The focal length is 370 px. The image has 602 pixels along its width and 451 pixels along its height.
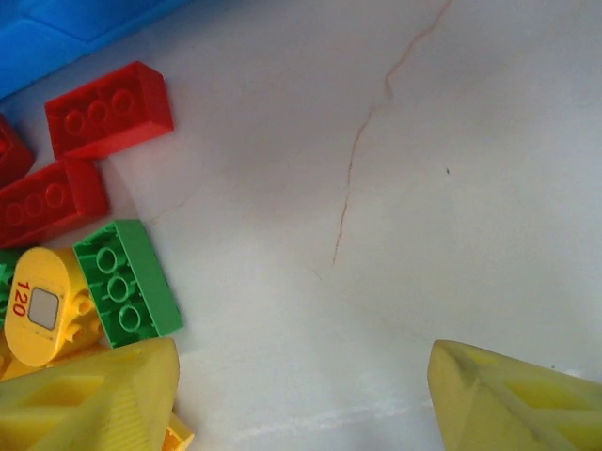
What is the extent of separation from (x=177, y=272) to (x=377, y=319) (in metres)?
0.11

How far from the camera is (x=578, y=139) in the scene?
0.469 ft

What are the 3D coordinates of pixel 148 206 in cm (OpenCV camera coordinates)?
(-8.4, -1.1, 20.4)

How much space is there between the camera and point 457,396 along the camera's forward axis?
3.11 inches

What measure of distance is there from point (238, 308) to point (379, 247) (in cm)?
7.8

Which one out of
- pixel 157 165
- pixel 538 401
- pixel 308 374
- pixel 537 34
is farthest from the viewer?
pixel 157 165

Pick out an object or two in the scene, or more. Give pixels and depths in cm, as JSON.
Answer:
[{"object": "red lego", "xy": [108, 107], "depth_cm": 18.6}, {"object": "green lego", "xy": [127, 292], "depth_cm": 18.3}]

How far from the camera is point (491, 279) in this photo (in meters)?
0.15

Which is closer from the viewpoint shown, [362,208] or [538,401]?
[538,401]

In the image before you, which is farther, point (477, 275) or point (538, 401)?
point (477, 275)

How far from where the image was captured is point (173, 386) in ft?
0.30

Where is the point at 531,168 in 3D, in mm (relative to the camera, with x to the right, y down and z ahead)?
(94, -23, 148)

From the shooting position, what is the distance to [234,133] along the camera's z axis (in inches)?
7.38

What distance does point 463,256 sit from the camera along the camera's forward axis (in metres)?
0.16

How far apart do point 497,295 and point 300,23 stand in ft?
0.50

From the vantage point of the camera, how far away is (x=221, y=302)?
0.19m

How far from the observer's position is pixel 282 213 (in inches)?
7.12

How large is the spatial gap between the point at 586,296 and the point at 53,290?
240 millimetres
